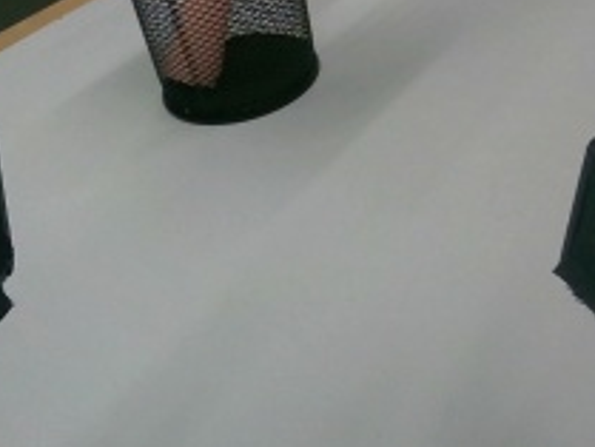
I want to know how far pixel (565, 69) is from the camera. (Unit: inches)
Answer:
~11.0 inches.
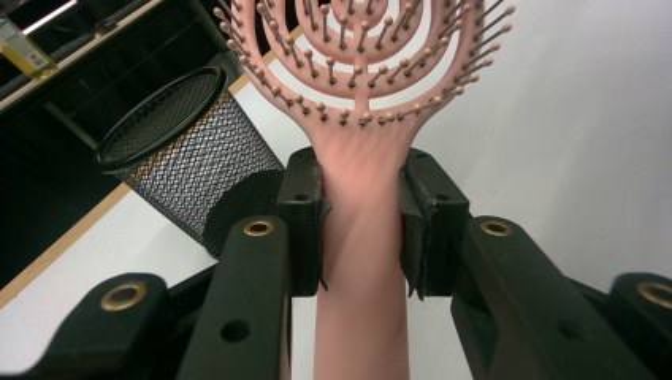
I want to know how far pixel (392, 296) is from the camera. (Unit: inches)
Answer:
~3.7 inches.
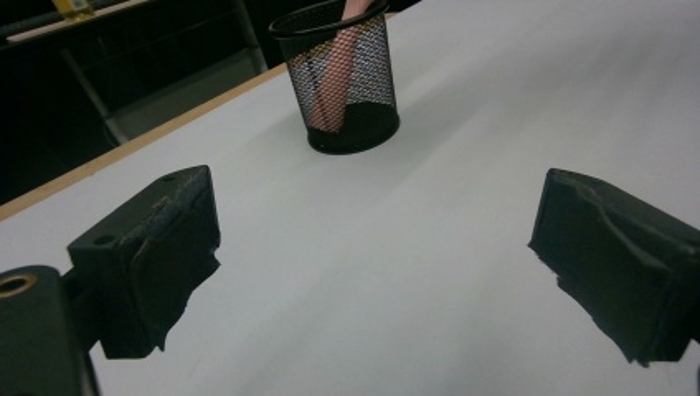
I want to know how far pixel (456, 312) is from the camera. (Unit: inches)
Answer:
~6.5 inches.
